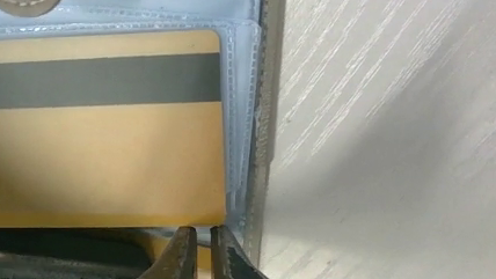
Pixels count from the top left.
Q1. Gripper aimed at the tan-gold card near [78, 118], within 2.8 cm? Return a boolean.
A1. false

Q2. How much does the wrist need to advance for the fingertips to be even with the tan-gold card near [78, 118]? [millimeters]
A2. 15 mm

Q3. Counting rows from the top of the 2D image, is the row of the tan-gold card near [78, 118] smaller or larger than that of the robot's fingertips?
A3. smaller

